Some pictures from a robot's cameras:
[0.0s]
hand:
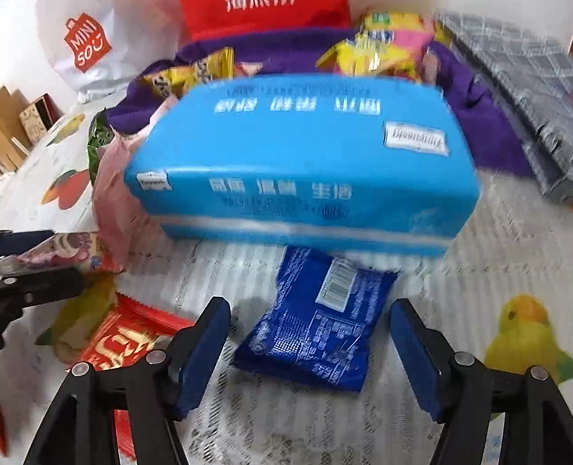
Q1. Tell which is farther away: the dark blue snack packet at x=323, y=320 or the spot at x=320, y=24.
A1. The spot at x=320, y=24.

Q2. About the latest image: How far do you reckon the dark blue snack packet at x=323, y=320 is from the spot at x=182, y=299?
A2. 7.3 cm.

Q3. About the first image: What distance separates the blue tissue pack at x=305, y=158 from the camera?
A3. 9.9 cm.

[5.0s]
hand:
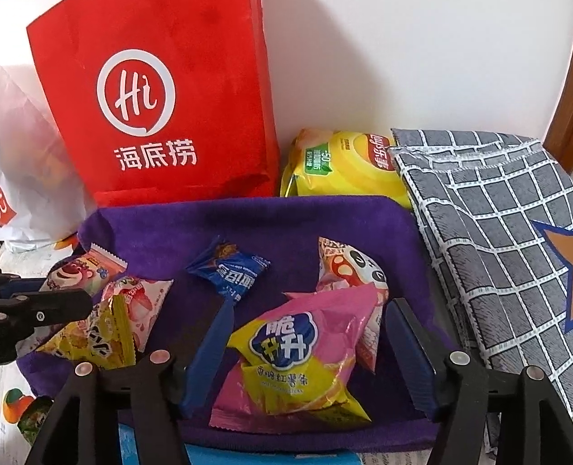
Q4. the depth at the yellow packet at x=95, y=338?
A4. 15.9 cm.

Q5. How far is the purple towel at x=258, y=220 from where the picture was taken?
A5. 26.7 cm.

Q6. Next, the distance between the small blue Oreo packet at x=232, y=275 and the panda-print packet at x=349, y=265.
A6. 9.9 cm.

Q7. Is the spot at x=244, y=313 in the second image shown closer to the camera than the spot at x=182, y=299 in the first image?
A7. No.

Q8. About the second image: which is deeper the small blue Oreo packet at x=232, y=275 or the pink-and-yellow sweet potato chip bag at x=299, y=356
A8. The small blue Oreo packet.

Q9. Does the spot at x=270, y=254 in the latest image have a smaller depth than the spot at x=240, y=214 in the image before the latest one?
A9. No.

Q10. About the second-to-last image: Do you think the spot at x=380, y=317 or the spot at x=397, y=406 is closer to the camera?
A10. The spot at x=397, y=406.

